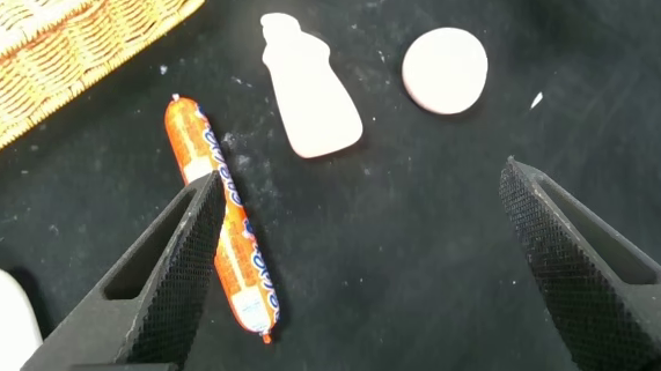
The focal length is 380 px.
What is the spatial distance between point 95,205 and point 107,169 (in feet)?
0.085

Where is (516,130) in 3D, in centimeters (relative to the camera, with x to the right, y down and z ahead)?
(16.2, -4.8, 32.4)

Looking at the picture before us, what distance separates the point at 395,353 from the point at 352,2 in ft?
0.952

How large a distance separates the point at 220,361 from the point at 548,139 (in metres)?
0.316

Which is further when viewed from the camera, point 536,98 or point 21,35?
point 536,98

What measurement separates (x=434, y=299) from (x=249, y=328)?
13.1 cm

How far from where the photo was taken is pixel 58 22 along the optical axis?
0.216 metres

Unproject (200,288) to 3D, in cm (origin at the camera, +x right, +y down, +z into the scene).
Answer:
(-3.2, 2.6, 9.3)

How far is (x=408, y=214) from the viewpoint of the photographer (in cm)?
28.3

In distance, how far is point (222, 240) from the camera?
23.1cm

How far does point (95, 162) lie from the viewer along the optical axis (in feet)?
0.840

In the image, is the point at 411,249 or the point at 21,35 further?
the point at 411,249

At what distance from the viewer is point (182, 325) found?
8.1 cm

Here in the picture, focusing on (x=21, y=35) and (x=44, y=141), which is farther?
(x=44, y=141)

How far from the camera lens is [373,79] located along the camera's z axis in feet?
1.033

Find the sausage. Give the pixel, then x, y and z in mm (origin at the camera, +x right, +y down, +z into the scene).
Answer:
(237, 249), at (-57, 39, 231)

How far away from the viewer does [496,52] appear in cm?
34.7

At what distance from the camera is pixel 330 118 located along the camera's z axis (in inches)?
10.60
